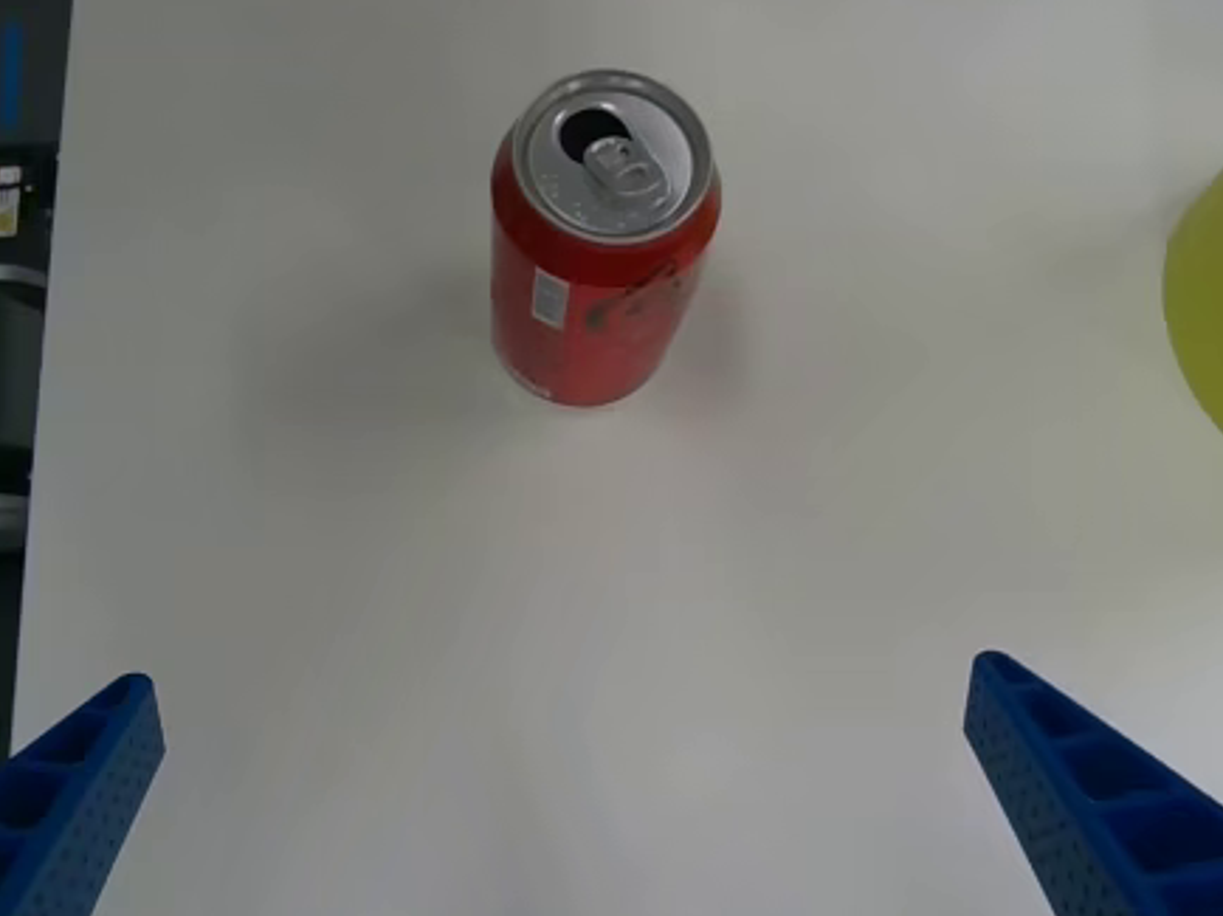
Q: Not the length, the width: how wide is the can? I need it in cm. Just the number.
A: 6.2
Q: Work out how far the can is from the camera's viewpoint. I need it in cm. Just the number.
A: 29.6
